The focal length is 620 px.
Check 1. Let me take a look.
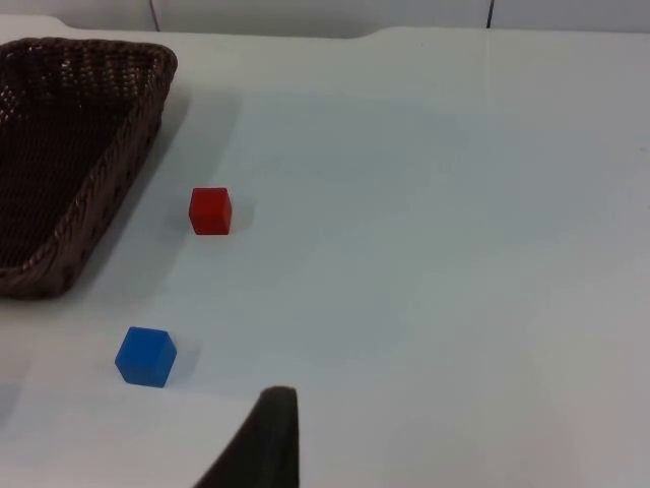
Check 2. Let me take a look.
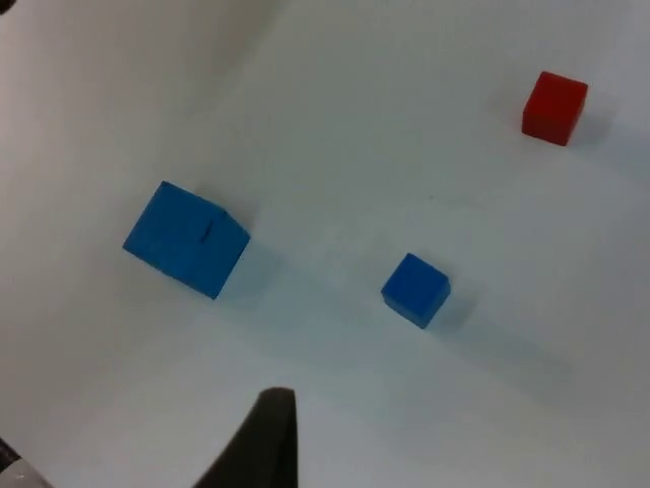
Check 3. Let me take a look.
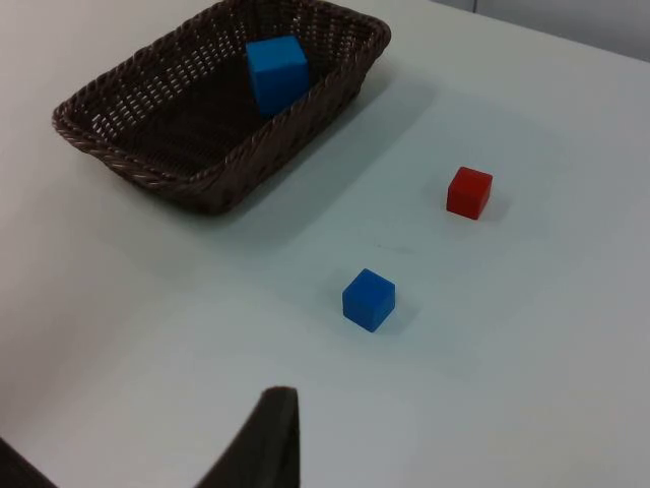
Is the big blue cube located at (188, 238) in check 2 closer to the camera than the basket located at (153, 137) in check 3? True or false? True
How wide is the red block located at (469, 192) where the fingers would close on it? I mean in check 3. 0.035 meters
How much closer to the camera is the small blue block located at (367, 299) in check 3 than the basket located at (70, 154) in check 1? 0.145 meters
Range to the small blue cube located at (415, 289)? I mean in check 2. 0.354 meters
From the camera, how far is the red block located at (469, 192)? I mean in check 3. 0.520 meters
